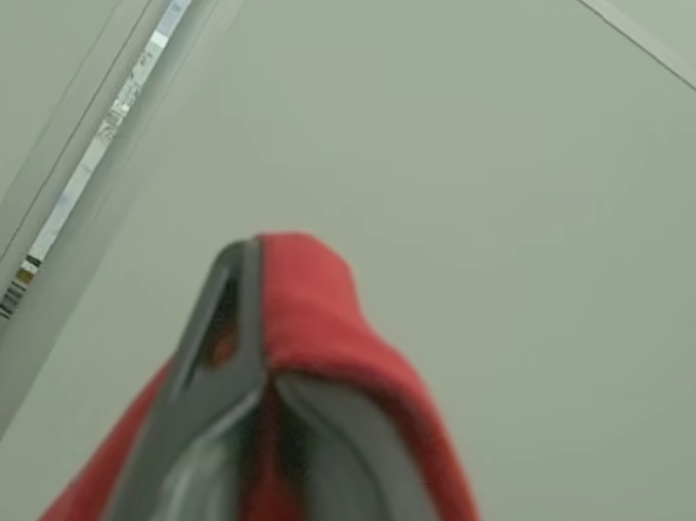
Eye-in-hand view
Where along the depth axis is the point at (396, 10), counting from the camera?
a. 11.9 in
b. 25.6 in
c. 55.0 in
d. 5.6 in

b

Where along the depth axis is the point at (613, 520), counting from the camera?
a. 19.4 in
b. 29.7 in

b

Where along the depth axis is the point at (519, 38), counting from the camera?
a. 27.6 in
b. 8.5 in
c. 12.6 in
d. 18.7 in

a

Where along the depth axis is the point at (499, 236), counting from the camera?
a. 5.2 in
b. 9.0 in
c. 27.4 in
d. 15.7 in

c

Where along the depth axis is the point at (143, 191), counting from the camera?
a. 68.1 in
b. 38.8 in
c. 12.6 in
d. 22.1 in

d

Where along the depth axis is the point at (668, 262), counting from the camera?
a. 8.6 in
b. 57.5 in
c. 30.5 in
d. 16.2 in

c

